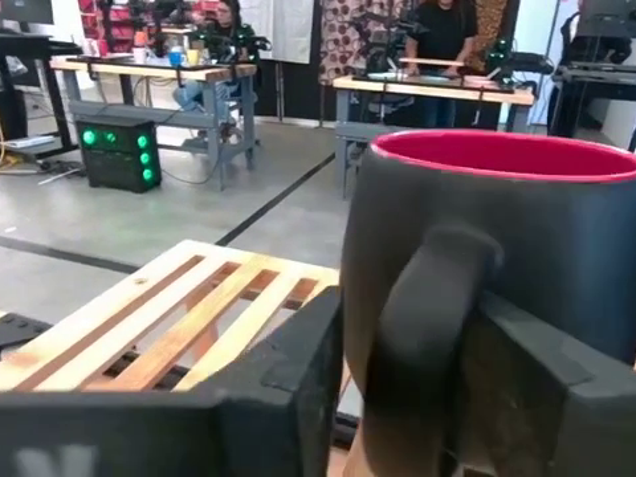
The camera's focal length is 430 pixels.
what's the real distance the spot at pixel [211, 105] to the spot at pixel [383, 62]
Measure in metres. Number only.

1.27

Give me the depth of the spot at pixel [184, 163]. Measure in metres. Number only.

3.71

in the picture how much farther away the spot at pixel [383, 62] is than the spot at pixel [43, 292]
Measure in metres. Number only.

0.96

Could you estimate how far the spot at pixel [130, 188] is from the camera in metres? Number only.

3.18

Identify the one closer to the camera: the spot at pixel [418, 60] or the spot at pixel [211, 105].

spot at pixel [418, 60]

